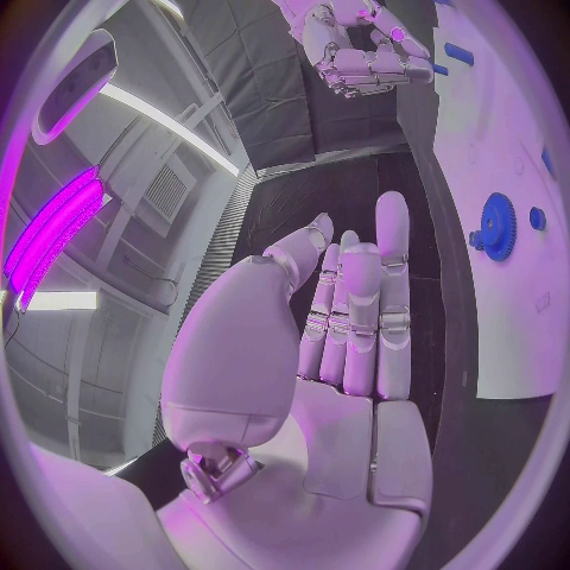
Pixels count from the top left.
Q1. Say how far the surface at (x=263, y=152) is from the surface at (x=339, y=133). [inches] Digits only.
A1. 23.2

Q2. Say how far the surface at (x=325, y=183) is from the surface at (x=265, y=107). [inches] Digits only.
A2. 23.7

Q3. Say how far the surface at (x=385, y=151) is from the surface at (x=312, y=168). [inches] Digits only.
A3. 23.1

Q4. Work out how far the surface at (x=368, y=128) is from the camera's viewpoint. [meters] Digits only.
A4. 0.831

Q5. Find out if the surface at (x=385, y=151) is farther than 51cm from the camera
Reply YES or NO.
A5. YES

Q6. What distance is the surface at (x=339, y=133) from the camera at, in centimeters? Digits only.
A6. 91.8

